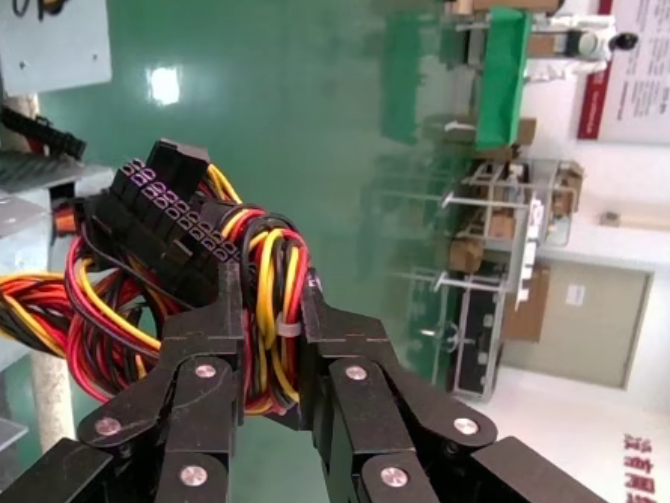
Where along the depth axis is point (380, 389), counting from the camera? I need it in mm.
~113 millimetres.

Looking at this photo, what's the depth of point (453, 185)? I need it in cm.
~465.9 centimetres.

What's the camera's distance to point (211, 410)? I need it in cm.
~10.1 centimetres.

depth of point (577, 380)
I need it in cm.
~526.6 centimetres.

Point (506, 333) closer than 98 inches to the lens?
No.

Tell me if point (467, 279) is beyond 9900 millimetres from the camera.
No.

